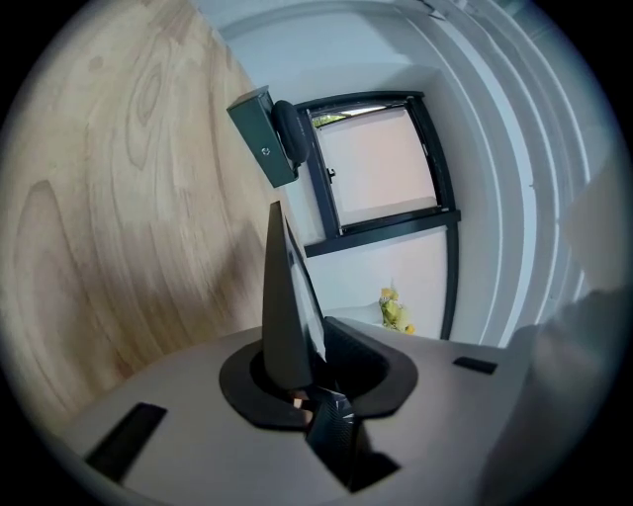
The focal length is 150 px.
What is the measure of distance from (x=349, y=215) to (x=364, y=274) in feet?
1.38

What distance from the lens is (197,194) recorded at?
0.14 metres

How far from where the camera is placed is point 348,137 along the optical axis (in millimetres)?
909

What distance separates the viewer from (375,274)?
3.214ft

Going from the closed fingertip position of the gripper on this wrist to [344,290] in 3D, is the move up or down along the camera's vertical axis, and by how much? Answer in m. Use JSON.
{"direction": "down", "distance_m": 0.222}

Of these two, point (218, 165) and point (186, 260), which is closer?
point (186, 260)

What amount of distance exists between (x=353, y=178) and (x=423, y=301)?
3.641 feet

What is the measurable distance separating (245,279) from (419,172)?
1240 mm

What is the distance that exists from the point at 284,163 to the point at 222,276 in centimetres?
32.0

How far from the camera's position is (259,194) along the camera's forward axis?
1.025 feet

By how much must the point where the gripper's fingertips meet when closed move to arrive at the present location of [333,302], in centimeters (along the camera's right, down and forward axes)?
(12.5, 32.2, 91.9)

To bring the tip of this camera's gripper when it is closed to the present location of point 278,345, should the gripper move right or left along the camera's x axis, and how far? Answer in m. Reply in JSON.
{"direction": "left", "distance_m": 0.027}

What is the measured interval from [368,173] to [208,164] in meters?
1.03

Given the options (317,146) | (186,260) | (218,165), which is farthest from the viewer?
(317,146)

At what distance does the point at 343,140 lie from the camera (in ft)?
3.02

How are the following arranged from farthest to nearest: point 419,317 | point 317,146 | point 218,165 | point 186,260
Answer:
point 419,317 → point 317,146 → point 218,165 → point 186,260

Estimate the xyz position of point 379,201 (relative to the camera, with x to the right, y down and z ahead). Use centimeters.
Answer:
(45.1, -34.8, 97.5)

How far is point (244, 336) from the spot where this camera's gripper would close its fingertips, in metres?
0.06

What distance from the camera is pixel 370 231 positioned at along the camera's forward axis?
0.84 m

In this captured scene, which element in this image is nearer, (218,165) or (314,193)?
(218,165)

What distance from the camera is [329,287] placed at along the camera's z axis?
3.286 ft

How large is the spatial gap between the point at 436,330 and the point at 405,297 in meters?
0.61

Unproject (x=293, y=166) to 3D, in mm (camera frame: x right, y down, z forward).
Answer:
(-59, -229, 373)

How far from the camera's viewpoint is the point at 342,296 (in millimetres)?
1017

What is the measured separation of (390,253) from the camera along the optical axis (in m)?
0.95

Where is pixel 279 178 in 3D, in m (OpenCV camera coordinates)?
(-0.100, -0.202, 0.388)

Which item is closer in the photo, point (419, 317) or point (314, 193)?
point (314, 193)
